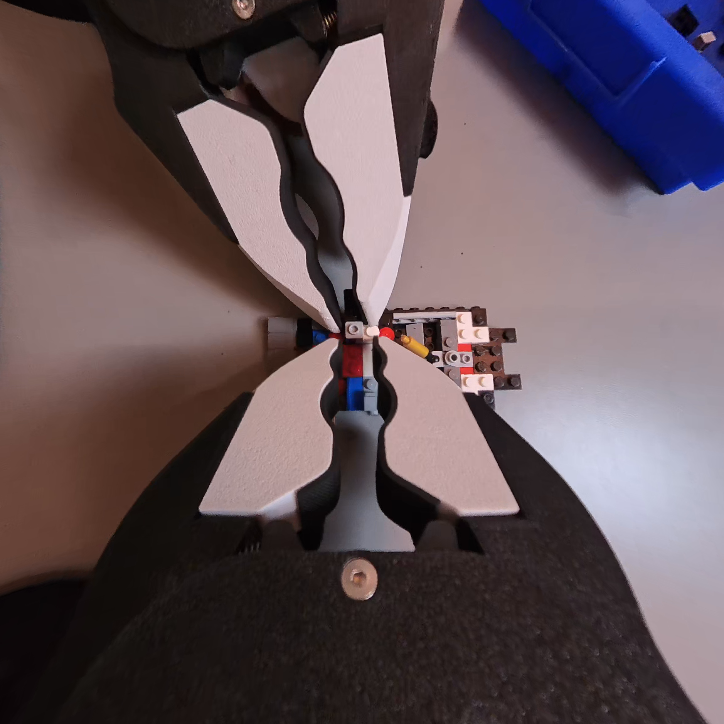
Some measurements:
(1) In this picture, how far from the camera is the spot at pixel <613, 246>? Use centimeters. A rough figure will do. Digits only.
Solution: 18
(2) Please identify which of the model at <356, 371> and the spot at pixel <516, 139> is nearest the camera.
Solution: model at <356, 371>
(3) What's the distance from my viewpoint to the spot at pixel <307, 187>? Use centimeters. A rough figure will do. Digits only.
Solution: 18
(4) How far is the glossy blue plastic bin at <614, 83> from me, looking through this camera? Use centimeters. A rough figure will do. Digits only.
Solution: 16
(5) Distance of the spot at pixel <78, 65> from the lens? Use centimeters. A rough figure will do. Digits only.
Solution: 18
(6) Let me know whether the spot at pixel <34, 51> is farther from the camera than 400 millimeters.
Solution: No.
